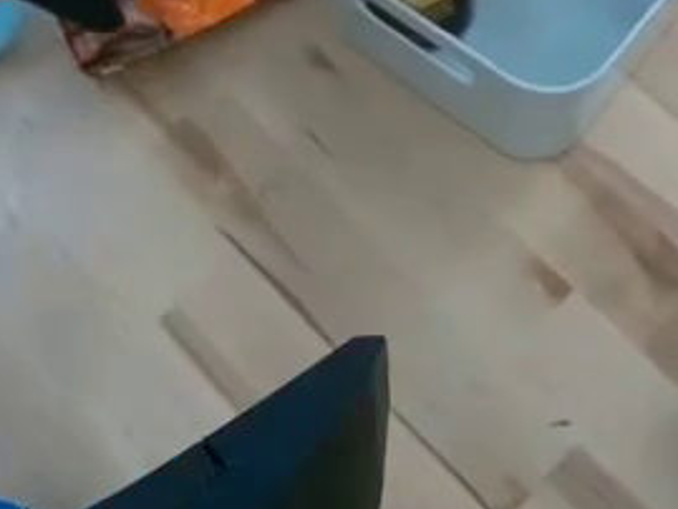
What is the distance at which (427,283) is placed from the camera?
0.340m

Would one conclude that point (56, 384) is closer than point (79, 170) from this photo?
Yes

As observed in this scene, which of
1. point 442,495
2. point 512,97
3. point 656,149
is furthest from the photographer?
point 656,149

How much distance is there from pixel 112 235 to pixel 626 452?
23.0cm

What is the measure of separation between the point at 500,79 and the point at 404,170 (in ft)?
0.285

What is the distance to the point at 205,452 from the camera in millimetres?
76

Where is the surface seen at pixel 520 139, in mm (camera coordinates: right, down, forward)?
(73, -46, 323)

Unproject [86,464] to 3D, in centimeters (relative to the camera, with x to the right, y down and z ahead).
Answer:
(-9.5, 8.1, 34.2)

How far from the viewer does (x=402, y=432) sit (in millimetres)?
324

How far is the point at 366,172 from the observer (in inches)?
14.14

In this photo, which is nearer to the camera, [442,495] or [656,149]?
[442,495]

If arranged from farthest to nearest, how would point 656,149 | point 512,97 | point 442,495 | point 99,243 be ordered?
point 99,243 > point 656,149 > point 442,495 > point 512,97

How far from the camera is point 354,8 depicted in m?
0.328

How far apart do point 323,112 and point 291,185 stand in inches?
1.45

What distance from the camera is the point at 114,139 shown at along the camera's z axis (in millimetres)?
383

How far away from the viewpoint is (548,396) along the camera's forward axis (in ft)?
1.044

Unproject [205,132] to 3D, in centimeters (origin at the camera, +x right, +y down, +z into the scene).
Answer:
(-5.7, -5.4, 37.7)

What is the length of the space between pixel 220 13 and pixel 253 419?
0.321m

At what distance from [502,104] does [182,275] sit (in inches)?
5.97

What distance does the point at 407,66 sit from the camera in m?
0.344

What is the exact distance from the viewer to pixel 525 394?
0.320 m

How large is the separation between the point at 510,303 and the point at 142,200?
163mm

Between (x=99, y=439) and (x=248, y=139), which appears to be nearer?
(x=99, y=439)
